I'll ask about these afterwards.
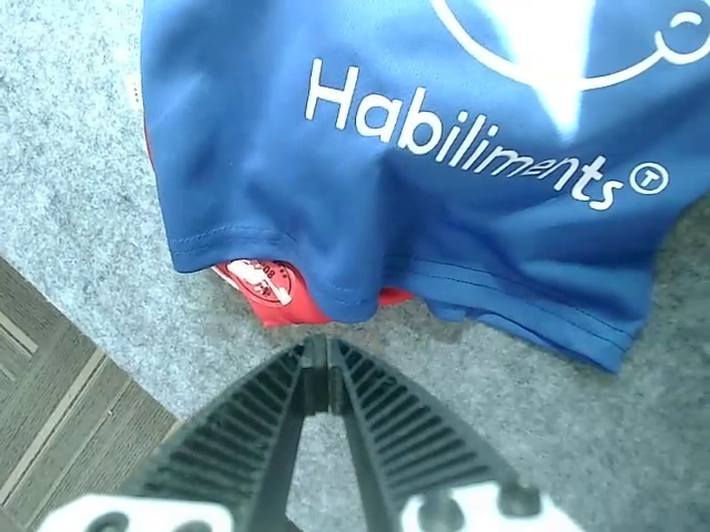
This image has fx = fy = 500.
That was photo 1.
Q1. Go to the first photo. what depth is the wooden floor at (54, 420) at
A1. 1127 millimeters or so.

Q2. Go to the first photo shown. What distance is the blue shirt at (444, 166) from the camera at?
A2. About 171 millimeters.

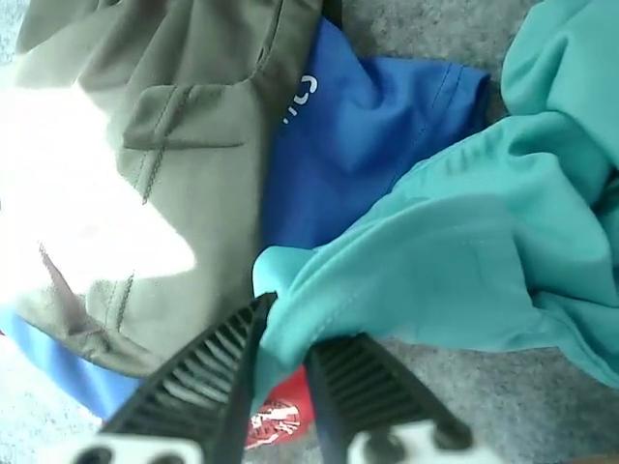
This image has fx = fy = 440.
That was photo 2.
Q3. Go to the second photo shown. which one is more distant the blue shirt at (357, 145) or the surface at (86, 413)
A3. The surface at (86, 413) is the more distant one.

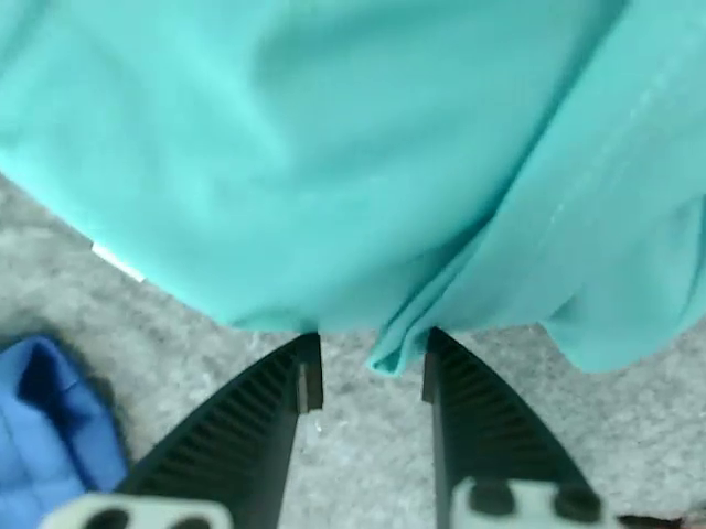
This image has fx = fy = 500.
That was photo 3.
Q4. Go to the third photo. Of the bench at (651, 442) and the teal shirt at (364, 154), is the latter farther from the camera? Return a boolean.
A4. false

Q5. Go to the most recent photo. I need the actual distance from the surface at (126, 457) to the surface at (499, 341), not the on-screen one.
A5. ~125 millimeters

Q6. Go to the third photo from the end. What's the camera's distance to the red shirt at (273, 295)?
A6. It's about 237 millimeters away.

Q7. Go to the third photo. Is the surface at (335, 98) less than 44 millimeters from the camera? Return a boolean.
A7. false

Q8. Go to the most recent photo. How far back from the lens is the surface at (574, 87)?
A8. About 112 millimeters from the camera.

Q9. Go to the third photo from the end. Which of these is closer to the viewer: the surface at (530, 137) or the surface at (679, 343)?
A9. The surface at (530, 137) is closer to the camera.

